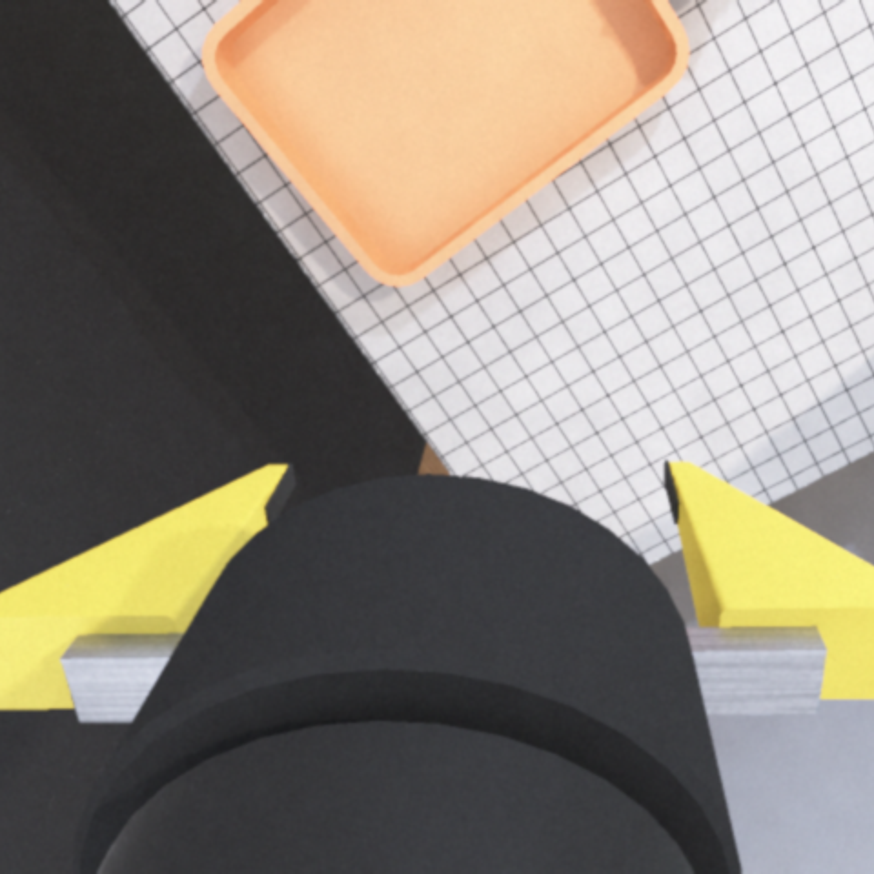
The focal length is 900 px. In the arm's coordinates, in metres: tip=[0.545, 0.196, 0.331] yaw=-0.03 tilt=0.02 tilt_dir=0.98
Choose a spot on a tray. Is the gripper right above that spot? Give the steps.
Tray: at (436, 106)
Where the gripper would land: (514, 198)
Gap right in the picture ≈ -0.040 m
Gap up in the picture ≈ 0.044 m
Picture right, in the arm's axes = (cos(yaw), sin(yaw)) = (cos(-0.03), sin(-0.03)) = (1.000, -0.030)
Picture up, in the arm's axes = (-sin(yaw), cos(yaw)) = (0.030, 1.000)
Move = gap right × picture right + gap up × picture up = -0.040 × (1.000, -0.030) + 0.044 × (0.030, 1.000) = (-0.039, 0.045) m
Target = tip + move = (0.545, 0.196) + (-0.039, 0.045) = (0.506, 0.241) m
Distance to move = √((-0.039)² + 0.045²) = 0.060 m
Lined up (within 0.02 m)? 0.060 ≥ 0.02, so no
